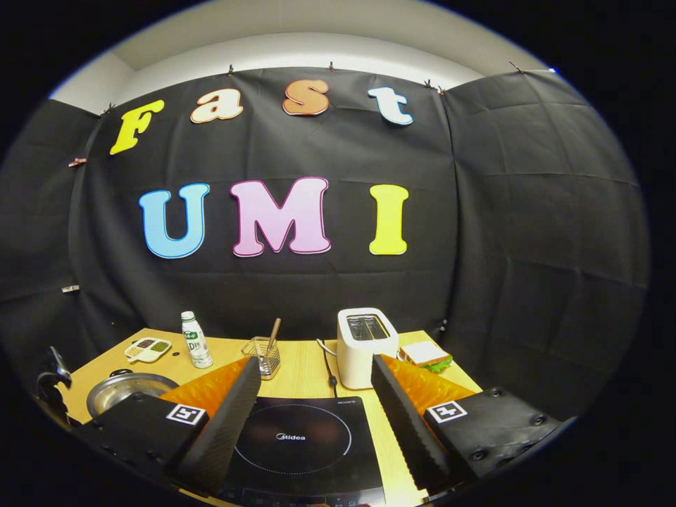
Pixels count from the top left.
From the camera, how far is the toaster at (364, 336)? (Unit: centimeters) 47.6 centimeters.
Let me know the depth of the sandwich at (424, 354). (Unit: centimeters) The sandwich at (424, 354) sits about 52.0 centimeters away.
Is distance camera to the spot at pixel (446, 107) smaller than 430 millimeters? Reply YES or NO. NO
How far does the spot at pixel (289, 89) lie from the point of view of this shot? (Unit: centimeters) Around 75.8 centimeters.
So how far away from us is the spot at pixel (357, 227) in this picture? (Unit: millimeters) 865 millimeters from the camera.
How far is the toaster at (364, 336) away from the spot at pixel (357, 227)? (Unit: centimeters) I get 50.5 centimeters.
